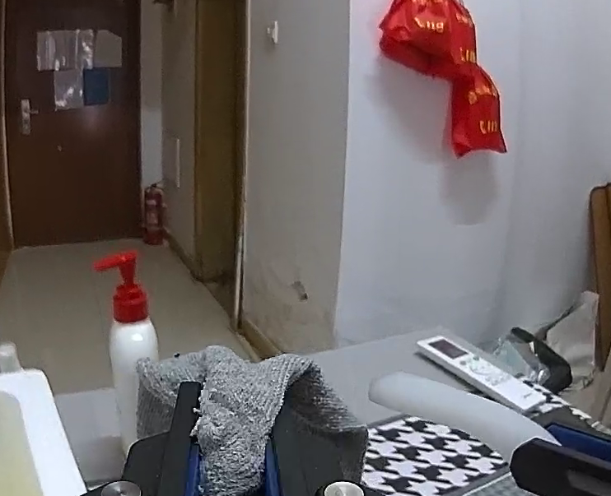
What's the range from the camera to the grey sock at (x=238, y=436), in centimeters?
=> About 9.6 cm.
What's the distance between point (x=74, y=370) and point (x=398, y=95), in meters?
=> It comes to 1.629 m.
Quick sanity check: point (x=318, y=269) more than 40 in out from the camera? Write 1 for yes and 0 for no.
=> 1
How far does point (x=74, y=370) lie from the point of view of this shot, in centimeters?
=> 190.5 cm or so.
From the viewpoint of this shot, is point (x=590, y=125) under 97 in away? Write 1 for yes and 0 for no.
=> 1
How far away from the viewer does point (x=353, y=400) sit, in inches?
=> The camera is 21.6 in from point (x=353, y=400).
